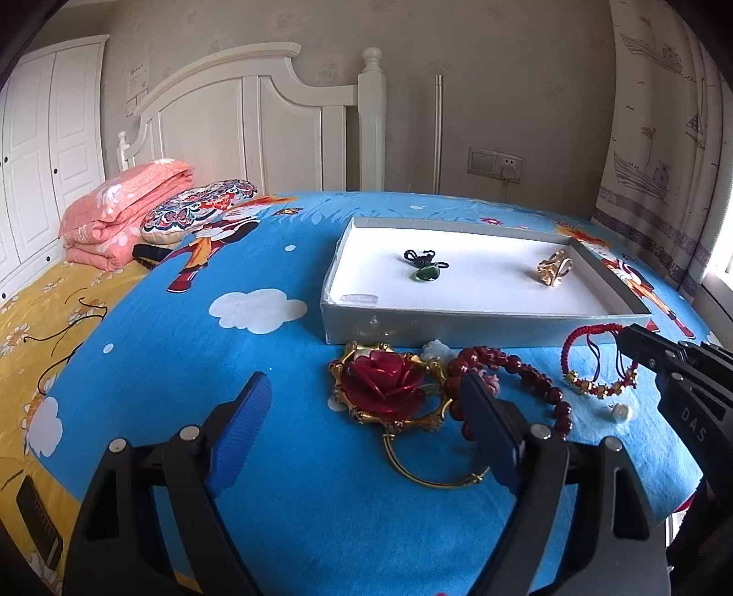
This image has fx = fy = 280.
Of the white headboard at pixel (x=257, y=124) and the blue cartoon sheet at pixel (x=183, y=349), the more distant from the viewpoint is the white headboard.
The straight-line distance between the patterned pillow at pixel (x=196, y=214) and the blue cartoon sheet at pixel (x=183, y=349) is 546 mm.
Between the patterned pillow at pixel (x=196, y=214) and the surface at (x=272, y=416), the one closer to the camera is the surface at (x=272, y=416).
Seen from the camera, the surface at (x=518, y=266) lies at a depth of 275 mm.
